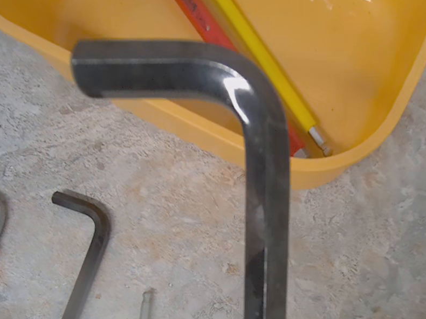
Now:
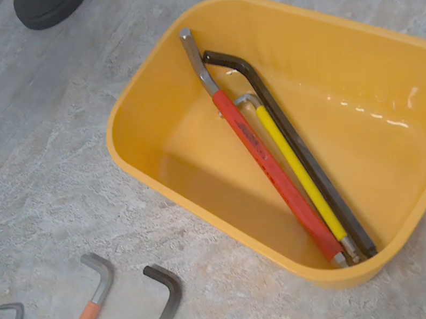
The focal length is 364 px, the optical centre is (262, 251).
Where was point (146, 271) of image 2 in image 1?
[56, 198]
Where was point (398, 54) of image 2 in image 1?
out of view
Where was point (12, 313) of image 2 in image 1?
out of view
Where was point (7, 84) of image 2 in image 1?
out of view
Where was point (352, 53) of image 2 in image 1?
out of view
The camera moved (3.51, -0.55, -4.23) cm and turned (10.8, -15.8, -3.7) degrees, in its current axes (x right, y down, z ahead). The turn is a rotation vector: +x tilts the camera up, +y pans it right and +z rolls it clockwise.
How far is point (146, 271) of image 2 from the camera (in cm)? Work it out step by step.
Match in image 1: (56, 198)
Lens distortion: small
Corrected for the turn = (56, 198) rotated by (-10.8, 15.8, 3.7) degrees = (176, 261)
Disparity in x = 176 − 146 = 30 px
Pixels from centre = 176 − 262 = -86 px
Depth = (focal length × move right − pixels from centre × move ahead) ÷ disparity = (364 × 3.51 − (-86) × (-4.23)) ÷ 30 = (1277.64 − 363.78) ÷ 30 = 913.86 ÷ 30 = 30.5 cm
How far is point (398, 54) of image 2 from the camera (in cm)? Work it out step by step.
Match in image 1: out of view, so can't triangulate
Depth ≈ 25.0 cm
